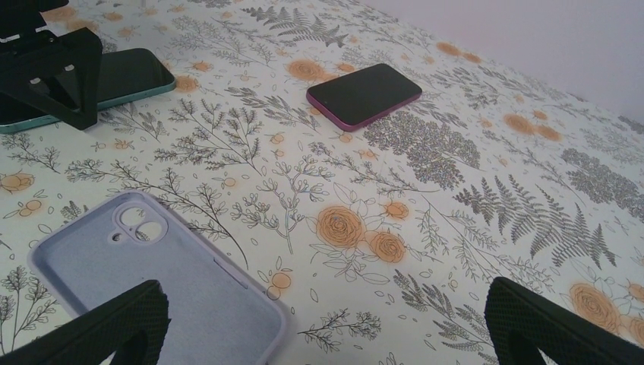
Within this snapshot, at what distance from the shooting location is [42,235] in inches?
8.22

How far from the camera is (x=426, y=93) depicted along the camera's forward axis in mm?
415

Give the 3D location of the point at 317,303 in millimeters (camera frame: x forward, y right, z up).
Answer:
(217, -4, -79)

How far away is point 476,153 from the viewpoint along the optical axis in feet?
1.172

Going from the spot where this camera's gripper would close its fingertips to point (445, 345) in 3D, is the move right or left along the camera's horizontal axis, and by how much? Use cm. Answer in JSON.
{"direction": "right", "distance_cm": 7.9}

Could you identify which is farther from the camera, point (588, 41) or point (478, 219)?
point (588, 41)

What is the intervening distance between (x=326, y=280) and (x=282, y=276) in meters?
0.031

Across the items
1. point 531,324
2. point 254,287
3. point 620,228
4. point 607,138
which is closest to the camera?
point 531,324

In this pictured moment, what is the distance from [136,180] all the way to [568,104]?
1.873 feet

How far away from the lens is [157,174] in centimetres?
25.6

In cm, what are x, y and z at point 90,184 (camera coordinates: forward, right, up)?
(23.9, -17.2, 0.1)

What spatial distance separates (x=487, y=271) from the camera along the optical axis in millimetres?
260

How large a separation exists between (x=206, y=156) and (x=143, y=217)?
7.4 centimetres

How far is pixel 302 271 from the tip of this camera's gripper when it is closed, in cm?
13.8

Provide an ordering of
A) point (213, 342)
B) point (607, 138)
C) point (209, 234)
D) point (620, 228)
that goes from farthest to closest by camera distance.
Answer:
point (607, 138) → point (620, 228) → point (209, 234) → point (213, 342)

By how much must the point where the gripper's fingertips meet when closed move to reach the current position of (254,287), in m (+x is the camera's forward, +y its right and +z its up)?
(0.116, -0.047, -0.032)

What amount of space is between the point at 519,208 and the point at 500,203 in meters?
0.019

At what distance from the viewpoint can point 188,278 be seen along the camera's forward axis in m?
0.208

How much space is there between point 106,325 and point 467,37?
1.964ft

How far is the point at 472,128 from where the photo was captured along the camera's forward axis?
388mm

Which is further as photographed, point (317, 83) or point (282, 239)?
point (317, 83)

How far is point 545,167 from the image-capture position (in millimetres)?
367

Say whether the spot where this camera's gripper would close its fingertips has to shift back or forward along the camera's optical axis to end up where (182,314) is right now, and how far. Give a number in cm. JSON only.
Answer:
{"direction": "forward", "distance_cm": 9.9}

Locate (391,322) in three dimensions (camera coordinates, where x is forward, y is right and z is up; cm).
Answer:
(21.9, 4.6, -9.2)

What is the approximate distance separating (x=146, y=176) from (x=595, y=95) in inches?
24.26

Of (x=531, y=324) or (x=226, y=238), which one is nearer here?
(x=531, y=324)

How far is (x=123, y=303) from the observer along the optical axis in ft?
0.256
